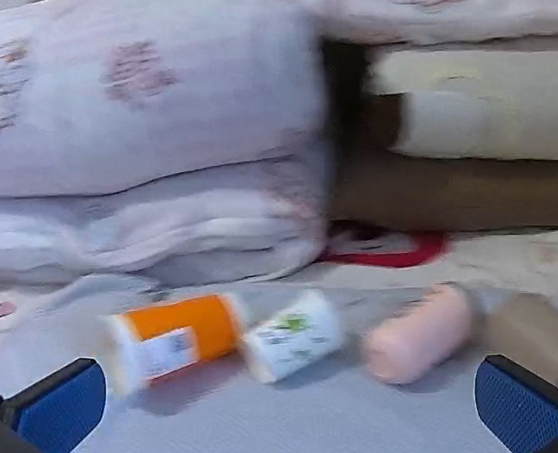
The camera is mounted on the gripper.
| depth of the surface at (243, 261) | 70 cm |
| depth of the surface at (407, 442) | 45 cm |
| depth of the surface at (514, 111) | 66 cm |
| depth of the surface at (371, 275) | 71 cm |
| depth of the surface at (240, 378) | 55 cm |
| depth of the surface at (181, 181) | 70 cm |
